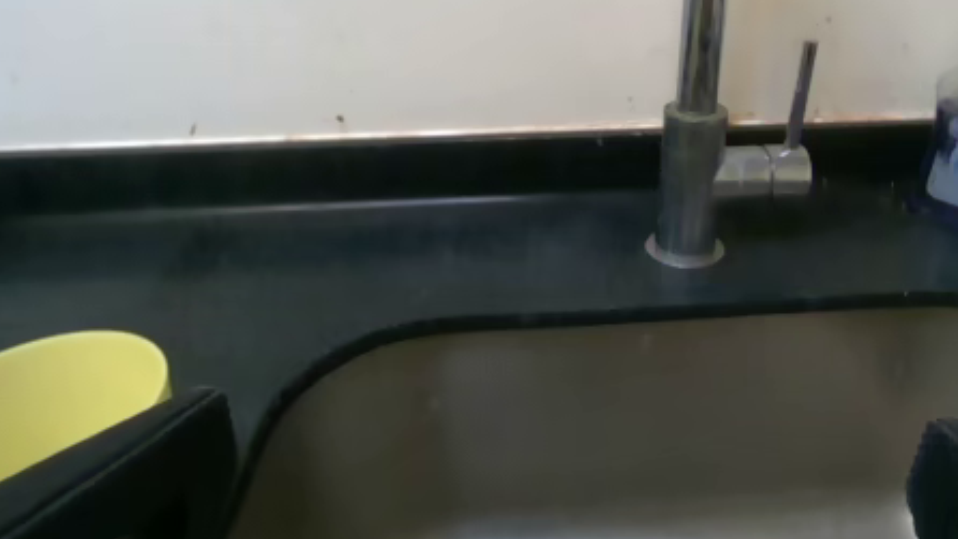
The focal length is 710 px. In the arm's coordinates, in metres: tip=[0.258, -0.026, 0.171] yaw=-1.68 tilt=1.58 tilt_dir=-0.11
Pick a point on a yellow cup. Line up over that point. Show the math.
Yellow cup: at (67, 383)
Where the gripper would land: below the image
Error right in the image ≈ -0.179 m
Error up in the image ≈ 0.109 m
Image right, in the arm's axes = (cos(yaw), sin(yaw)) = (cos(-1.68), sin(-1.68)) = (-0.109, -0.994)
Image up, in the arm's axes = (-sin(yaw), cos(yaw)) = (0.994, -0.109)
Move = error right · image right + error up · image up = -0.179 · (-0.109, -0.994) + 0.109 · (0.994, -0.109) = (0.128, 0.166) m
Target = tip + move = (0.258, -0.026) + (0.128, 0.166) = (0.386, 0.140) m
Length of the move = √(0.128² + 0.166²) = 0.210 m
Lined up to begin with (within 0.02 m)? 0.210 ≥ 0.02, so no
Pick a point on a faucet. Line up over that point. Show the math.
Faucet: at (712, 170)
Where the gripper would land: below the image
Error right in the image ≈ 0.070 m
Error up in the image ≈ 0.295 m
Image right, in the arm's axes = (cos(yaw), sin(yaw)) = (cos(-1.68), sin(-1.68)) = (-0.109, -0.994)
Image up, in the arm's axes = (-sin(yaw), cos(yaw)) = (0.994, -0.109)
Move = error right · image right + error up · image up = 0.070 · (-0.109, -0.994) + 0.295 · (0.994, -0.109) = (0.286, -0.102) m
Target = tip + move = (0.258, -0.026) + (0.286, -0.102) = (0.544, -0.128) m
Length of the move = √(0.286² + (-0.102)²) = 0.304 m
Lined up to begin with (within 0.02 m)? 0.304 ≥ 0.02, so no
